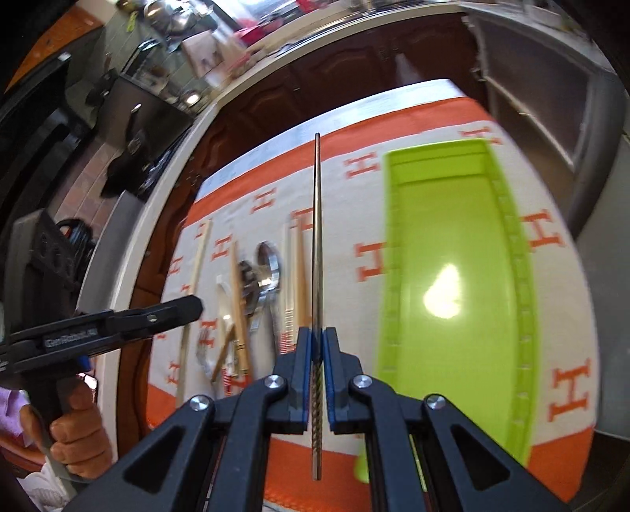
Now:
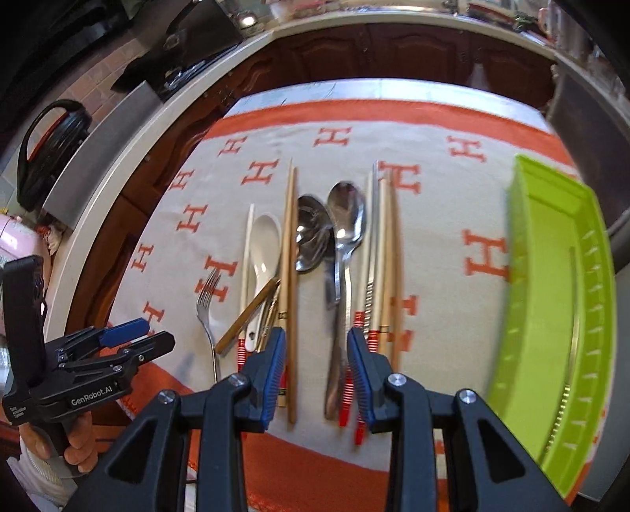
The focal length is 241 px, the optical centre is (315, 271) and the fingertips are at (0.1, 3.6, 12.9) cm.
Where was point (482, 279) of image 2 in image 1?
[375, 280]
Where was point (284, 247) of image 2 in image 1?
[234, 301]
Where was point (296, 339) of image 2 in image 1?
[251, 363]
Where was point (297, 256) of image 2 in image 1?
[244, 305]
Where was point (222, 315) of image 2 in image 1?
[213, 356]
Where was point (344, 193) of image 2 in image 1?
[261, 252]
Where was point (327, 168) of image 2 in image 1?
[260, 230]
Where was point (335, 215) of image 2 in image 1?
[261, 270]
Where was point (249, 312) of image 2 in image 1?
[224, 350]
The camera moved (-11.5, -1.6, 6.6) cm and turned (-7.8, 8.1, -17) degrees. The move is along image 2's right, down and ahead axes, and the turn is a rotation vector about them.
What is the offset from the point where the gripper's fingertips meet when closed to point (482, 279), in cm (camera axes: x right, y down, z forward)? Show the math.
Same point in image 1: (375, 280)
Lens distortion: too large to triangulate
Depth by eye ≈ 16.6 cm
Right of the camera ≈ 14.0 cm
Down from the camera ≈ 0.6 cm
Offset = (right, down, depth) - fingertips = (14.0, 0.6, 16.6) - (0.1, 3.6, 12.9) = (13.9, -3.0, 3.7) cm
Is that point where the fingertips would close? no
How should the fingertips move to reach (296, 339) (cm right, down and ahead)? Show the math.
Same point in image 1: (251, 363)
Lens distortion: too large to triangulate
Depth by eye ≈ 19.0 cm
Right of the camera = (x - centre x) · depth / focal length = (296 - 315) · 19.0 / 241 = -1.5 cm
Down from the camera = (y - centre y) · depth / focal length = (339 - 271) · 19.0 / 241 = 5.4 cm
Offset = (right, down, depth) - fingertips = (-1.5, 5.4, 19.0) - (0.1, 3.6, 12.9) = (-1.6, 1.8, 6.1) cm
Is that point where the fingertips would close? no
